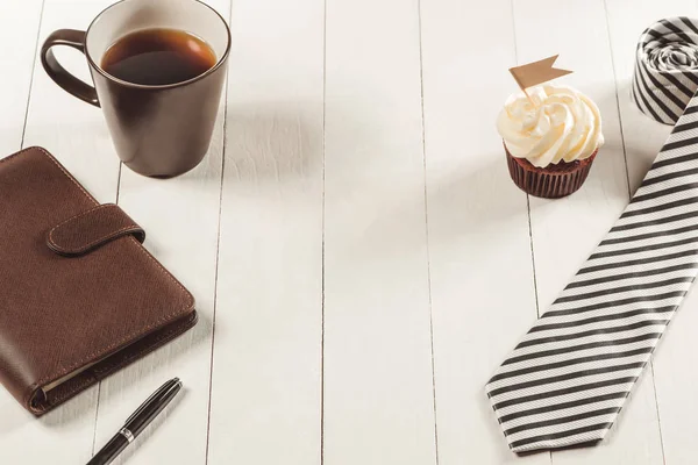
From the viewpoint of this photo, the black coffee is 0.98 metres away.
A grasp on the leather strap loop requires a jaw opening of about 0.02 metres.
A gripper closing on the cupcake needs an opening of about 0.07 metres.
